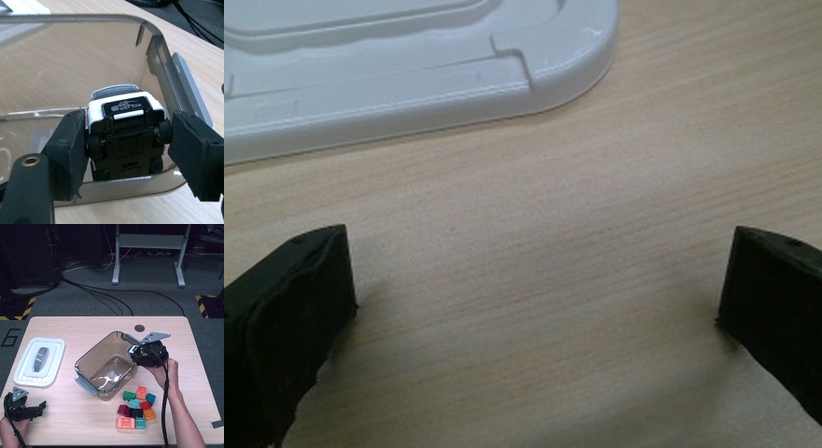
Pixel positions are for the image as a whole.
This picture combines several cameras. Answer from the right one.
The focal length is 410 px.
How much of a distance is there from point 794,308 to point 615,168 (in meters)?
0.06

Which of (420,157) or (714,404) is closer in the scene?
(714,404)

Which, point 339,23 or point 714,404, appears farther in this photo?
point 339,23

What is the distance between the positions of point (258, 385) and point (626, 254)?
0.09m

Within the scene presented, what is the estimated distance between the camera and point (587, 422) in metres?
0.09

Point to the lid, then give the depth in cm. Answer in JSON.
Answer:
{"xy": [339, 84], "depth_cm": 11.8}

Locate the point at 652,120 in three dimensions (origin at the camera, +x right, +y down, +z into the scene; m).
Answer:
(0.041, -0.033, 0.131)

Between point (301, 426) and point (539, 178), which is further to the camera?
point (539, 178)

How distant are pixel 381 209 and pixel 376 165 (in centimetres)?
1.6

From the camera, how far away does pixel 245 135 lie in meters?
0.11

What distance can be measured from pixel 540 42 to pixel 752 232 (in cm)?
8.3

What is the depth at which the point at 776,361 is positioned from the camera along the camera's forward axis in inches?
3.10

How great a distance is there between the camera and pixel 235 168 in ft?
0.38

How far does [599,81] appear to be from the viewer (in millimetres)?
134

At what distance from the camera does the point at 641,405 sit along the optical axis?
9.3 centimetres

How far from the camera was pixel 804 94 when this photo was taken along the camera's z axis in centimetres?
13.8

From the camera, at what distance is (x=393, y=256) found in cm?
10.6

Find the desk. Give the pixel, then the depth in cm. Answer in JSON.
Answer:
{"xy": [628, 168], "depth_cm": 12.2}

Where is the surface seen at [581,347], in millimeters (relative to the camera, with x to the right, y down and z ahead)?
(14, 30, 98)
